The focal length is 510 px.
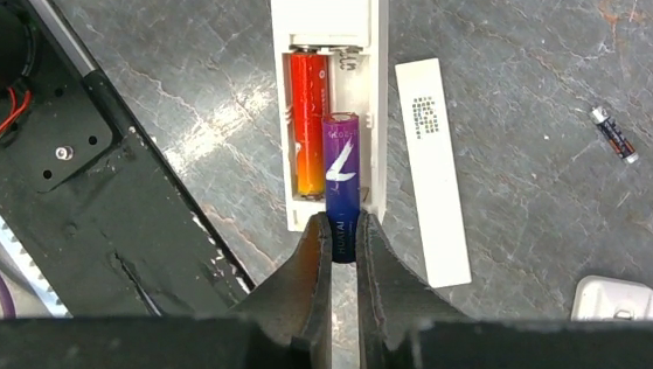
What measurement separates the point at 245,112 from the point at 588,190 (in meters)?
0.23

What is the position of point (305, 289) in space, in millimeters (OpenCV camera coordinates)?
(-4, 18, 89)

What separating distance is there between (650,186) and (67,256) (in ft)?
1.31

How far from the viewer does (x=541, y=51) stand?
0.32 m

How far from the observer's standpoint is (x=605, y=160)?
0.32m

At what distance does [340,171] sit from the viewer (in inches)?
5.37

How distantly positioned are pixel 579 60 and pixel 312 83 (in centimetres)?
25.3

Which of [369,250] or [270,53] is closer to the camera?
[369,250]

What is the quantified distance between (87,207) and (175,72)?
0.11m

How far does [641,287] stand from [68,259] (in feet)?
1.26

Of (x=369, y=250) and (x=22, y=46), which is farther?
(x=22, y=46)

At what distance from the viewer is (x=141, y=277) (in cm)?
35.8

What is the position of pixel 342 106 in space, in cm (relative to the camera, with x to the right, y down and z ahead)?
(0.5, -2.2, 14.2)

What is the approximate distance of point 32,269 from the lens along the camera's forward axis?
1.201 feet

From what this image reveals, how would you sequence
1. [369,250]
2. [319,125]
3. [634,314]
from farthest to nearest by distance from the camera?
1. [634,314]
2. [319,125]
3. [369,250]

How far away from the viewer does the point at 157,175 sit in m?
0.35

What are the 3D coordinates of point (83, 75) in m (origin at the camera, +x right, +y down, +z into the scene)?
(-0.167, -0.075, 0.352)

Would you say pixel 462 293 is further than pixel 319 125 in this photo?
Yes

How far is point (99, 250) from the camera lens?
14.09 inches

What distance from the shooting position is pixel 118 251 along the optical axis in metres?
0.36

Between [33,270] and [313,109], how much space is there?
31.4 centimetres

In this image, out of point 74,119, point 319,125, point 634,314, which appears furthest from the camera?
point 74,119

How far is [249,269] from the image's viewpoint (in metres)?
0.35
